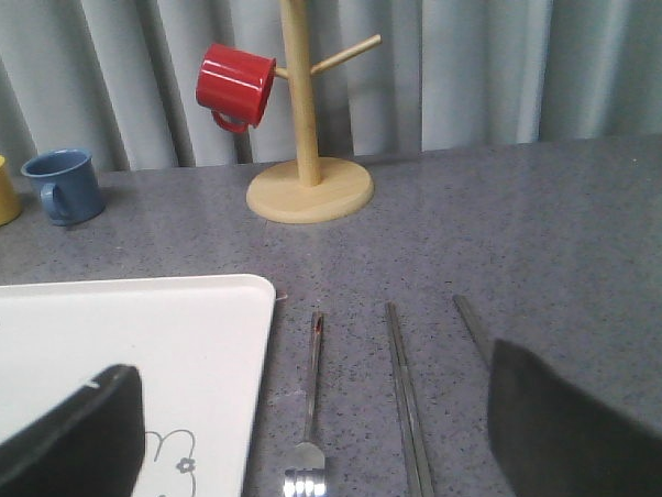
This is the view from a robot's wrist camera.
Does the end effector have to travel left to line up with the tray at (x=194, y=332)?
Yes

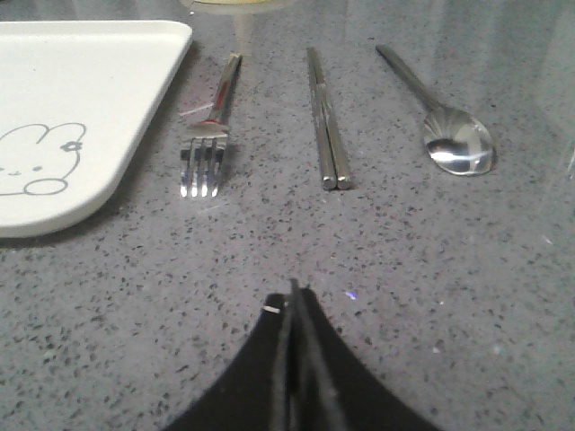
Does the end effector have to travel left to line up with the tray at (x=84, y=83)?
Yes

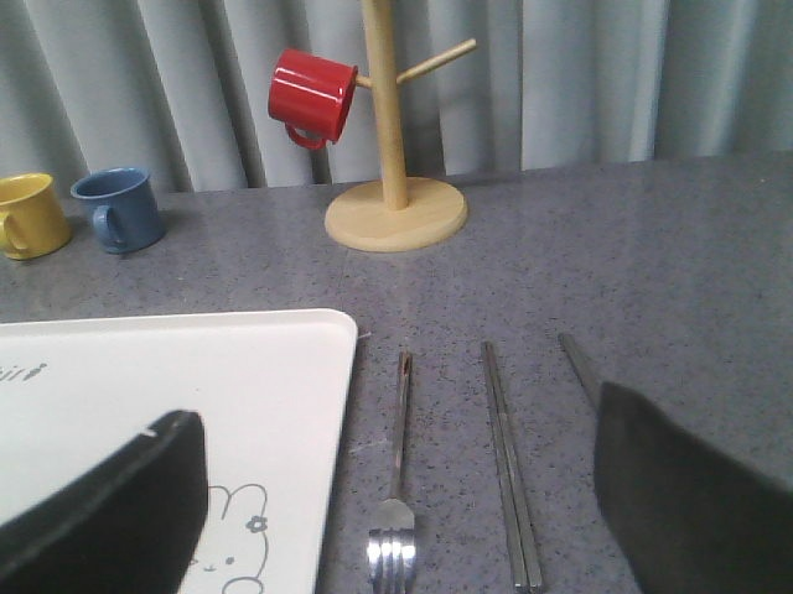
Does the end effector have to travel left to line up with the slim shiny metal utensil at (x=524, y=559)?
No

